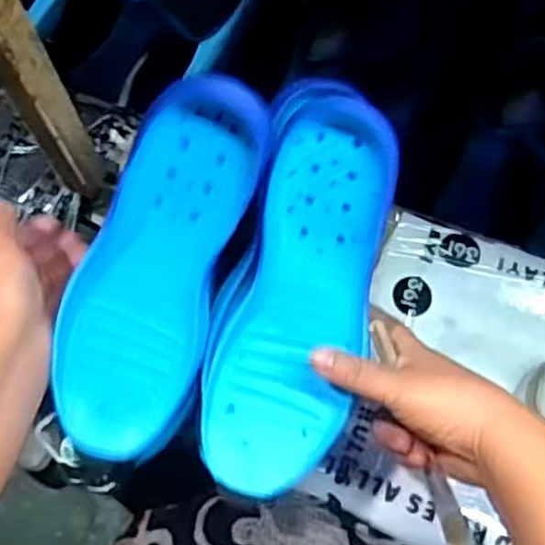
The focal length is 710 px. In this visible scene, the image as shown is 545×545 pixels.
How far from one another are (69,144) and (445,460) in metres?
0.323

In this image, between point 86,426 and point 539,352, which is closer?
point 86,426

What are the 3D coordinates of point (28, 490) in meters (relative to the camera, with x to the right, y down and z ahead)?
(-0.398, 0.355, 1.216)

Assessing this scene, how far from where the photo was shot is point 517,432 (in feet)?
1.248

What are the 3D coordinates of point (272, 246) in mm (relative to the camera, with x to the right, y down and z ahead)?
(1, -17, 440)

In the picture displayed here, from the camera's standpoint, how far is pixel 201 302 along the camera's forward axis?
17.73 inches

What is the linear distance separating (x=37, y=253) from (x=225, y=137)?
19.0cm

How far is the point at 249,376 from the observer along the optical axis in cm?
46.0

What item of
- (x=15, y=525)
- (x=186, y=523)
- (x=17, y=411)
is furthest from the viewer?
(x=15, y=525)

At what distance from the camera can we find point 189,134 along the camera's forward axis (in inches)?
16.83

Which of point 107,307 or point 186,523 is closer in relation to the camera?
point 107,307

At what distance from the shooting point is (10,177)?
617 millimetres

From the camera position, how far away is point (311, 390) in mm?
455

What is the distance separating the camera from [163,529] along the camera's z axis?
0.535m

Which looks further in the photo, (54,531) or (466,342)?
(54,531)

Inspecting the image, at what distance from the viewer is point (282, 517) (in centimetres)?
52.0

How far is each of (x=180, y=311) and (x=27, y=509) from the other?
89.9 cm

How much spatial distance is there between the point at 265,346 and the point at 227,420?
0.171ft

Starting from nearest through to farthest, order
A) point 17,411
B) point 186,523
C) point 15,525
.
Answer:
1. point 17,411
2. point 186,523
3. point 15,525

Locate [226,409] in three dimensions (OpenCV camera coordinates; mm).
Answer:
(-29, 86, 461)

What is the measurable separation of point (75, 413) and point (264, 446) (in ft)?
0.400

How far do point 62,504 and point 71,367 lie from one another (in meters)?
0.851

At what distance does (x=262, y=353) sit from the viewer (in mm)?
459
